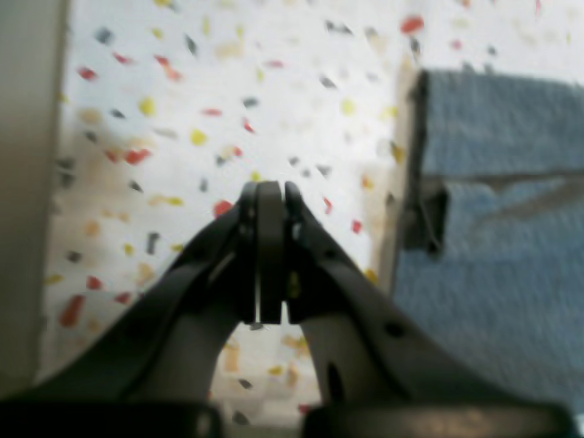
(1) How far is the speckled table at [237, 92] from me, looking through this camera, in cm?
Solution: It's about 21.4 cm away.
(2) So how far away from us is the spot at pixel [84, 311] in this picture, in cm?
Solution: Depth: 19.9 cm.
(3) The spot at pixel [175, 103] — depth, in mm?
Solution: It's roughly 209 mm from the lens.
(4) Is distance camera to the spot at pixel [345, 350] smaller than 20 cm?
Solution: Yes.
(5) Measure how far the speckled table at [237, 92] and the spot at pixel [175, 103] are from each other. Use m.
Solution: Roughly 0.041 m in a straight line.
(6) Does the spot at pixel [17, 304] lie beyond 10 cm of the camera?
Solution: Yes.
